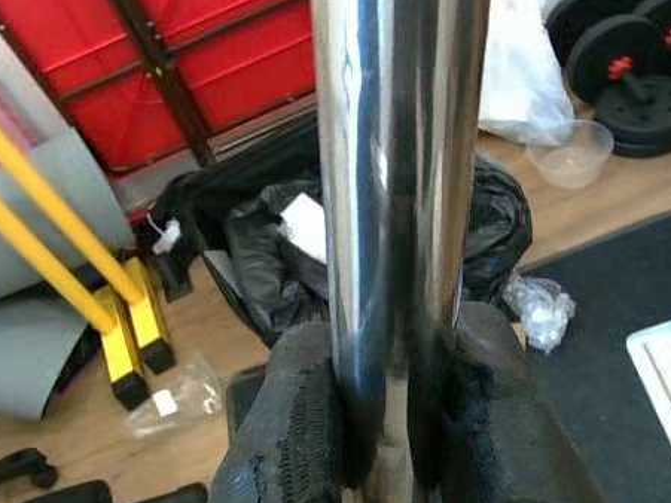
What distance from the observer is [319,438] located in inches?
2.80

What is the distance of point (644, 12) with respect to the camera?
1.118 m

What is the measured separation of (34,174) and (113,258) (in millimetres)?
219

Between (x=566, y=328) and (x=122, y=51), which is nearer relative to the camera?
(x=566, y=328)

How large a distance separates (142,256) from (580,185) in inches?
35.65

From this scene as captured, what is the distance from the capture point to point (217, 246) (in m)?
0.991

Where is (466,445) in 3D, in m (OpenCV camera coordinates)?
(0.015, 0.023, 0.071)

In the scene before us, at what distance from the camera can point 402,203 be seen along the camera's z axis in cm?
6.4

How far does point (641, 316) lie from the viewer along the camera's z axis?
35.02 inches

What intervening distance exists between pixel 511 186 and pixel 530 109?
1.142 ft

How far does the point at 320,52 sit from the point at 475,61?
1.7cm

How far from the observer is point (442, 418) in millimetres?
78

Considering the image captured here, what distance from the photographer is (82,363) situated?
3.938 feet

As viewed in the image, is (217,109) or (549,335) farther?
(217,109)

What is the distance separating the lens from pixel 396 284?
0.068m

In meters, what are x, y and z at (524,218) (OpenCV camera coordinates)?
(0.280, -0.050, 0.885)

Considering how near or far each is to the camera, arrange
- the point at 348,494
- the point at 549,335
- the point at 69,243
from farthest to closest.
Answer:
the point at 69,243, the point at 549,335, the point at 348,494
